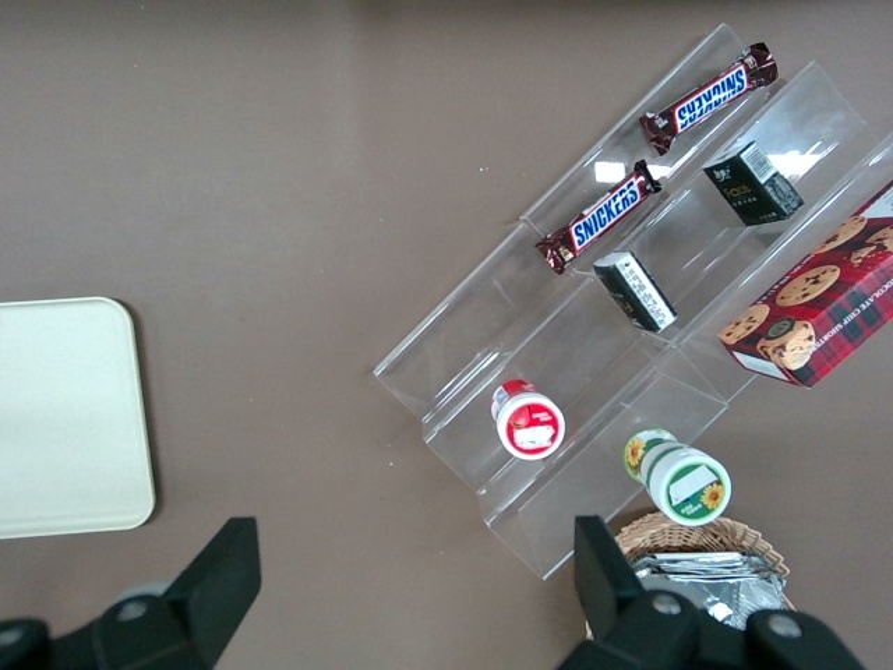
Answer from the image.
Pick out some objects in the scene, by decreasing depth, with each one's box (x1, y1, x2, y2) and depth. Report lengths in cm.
1. clear plastic organizer: [375, 64, 875, 578], 61.3 cm
2. wicker basket: [615, 512, 790, 578], 61.0 cm
3. clear plastic organizer: [374, 24, 783, 420], 60.7 cm
4. chocolate candy bar: [536, 161, 661, 274], 51.0 cm
5. small black box: [703, 142, 804, 225], 46.5 cm
6. chocolate candy bar: [594, 253, 677, 332], 45.0 cm
7. white red-labeled container: [491, 380, 565, 461], 40.1 cm
8. white green-labeled container: [624, 429, 731, 526], 38.8 cm

